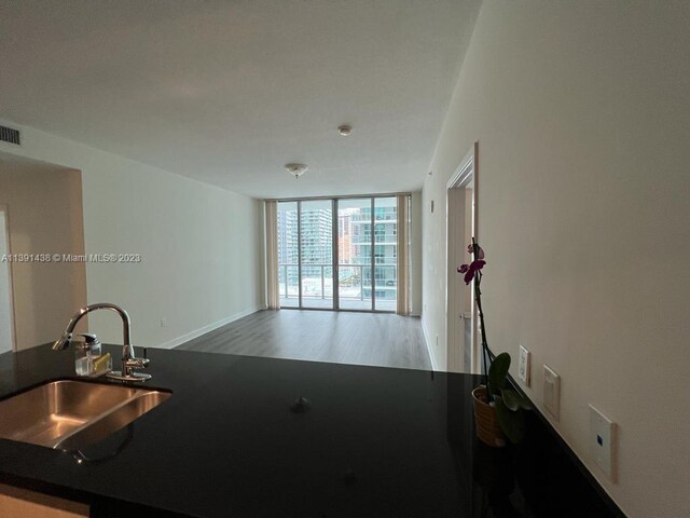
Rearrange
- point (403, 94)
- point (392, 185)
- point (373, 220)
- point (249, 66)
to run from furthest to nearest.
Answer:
point (373, 220)
point (392, 185)
point (403, 94)
point (249, 66)

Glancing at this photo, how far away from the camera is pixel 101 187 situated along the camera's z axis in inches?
130

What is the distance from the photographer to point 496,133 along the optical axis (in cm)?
120

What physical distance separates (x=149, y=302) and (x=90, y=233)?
1.17 meters

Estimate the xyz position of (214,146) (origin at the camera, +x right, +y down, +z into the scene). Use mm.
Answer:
(-1422, -1223, 3205)

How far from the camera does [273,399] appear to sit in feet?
3.68

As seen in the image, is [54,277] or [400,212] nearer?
[54,277]

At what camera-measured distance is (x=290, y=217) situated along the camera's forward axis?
700 centimetres

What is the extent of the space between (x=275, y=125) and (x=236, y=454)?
2.57m

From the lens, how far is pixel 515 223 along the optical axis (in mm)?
1031

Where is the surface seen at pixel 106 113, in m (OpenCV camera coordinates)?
(-1.94, -1.18, 2.40)

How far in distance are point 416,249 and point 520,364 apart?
17.6 feet

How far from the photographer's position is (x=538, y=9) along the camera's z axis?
845 millimetres

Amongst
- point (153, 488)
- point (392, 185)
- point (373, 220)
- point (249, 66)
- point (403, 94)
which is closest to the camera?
point (153, 488)

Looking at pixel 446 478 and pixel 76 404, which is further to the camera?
pixel 76 404

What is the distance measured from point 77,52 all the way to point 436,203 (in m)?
3.09

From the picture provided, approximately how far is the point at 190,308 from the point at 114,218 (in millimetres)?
1780

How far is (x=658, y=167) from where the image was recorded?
464mm

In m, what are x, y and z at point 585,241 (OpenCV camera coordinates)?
(0.53, -0.04, 0.65)

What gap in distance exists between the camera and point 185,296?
4.61m

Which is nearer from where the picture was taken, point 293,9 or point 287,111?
point 293,9

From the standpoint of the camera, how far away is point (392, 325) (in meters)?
5.47

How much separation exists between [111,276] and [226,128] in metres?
2.24
